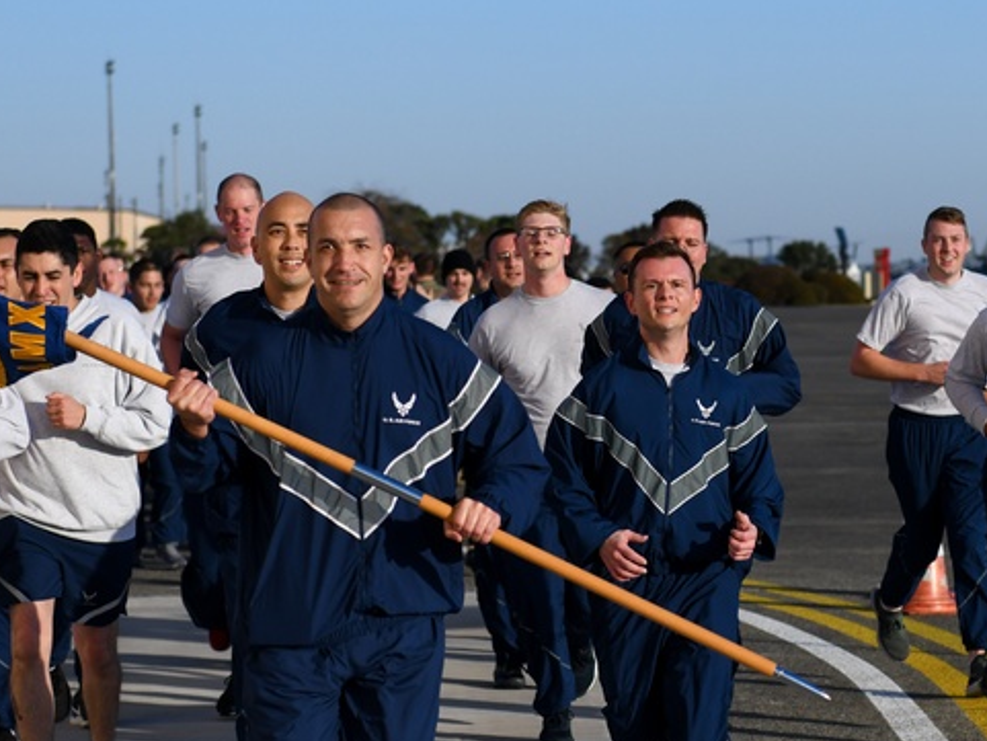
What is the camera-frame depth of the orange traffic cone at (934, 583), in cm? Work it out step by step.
Opposite edges: (943, 549), (943, 616)
True span across the line of sight ≈ 34.1 cm
Apparent span = 616 - 549 = 67 px
Focal length ≈ 2630 px
Depth = focal length × true span / apparent span = 2630 × 34.1 / 67 = 1338.6 cm
